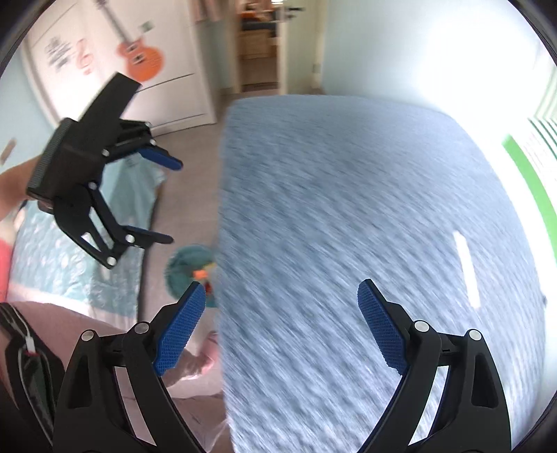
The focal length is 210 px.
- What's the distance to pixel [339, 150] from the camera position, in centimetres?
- I'd estimate 33.0 centimetres.
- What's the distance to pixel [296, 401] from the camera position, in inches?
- 6.5 inches.
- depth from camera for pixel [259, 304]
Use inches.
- 8.6 inches.
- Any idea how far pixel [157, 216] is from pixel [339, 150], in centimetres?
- Close to 117.5 centimetres.
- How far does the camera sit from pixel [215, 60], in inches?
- Somewhere near 54.5 inches.
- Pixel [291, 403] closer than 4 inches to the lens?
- No
